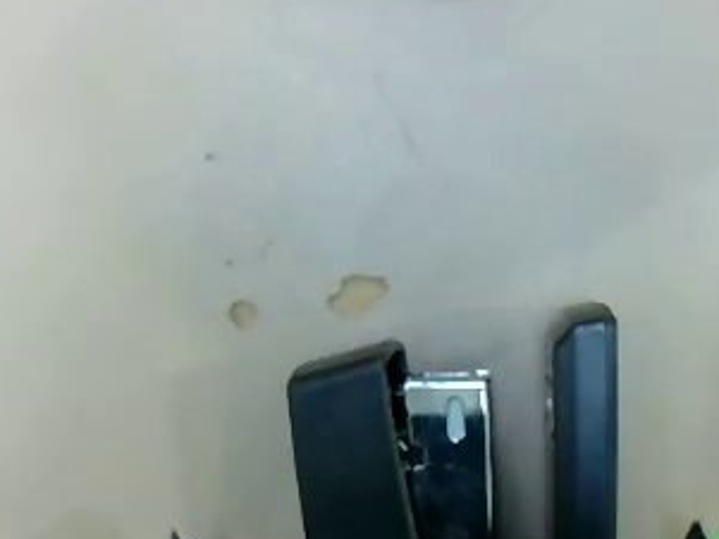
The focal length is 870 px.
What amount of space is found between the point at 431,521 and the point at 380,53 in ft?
0.284

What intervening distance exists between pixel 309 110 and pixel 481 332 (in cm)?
5.3

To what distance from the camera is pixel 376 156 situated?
0.534 ft

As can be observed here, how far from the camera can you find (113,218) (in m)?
0.168

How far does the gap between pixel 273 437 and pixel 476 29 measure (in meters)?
0.087

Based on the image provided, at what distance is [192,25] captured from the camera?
0.166 m

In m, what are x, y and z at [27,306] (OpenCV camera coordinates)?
(-0.068, 0.007, 0.169)

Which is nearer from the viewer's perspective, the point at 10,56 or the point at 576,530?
the point at 576,530

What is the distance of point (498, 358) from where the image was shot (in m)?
0.160

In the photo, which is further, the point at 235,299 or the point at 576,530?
the point at 235,299

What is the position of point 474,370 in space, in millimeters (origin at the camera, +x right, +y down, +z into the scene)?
(21, 19, 161)

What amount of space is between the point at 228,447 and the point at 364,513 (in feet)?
0.126

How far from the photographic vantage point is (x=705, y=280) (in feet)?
0.514

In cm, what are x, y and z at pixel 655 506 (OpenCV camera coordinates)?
(5.7, 4.6, 15.7)

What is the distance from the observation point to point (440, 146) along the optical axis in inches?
6.36

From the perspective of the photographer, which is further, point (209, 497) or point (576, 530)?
point (209, 497)

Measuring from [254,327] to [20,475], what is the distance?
0.060m

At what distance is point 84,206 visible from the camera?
0.552 ft

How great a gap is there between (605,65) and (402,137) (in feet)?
0.136

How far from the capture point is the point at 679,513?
0.514 ft

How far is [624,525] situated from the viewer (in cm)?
15.7
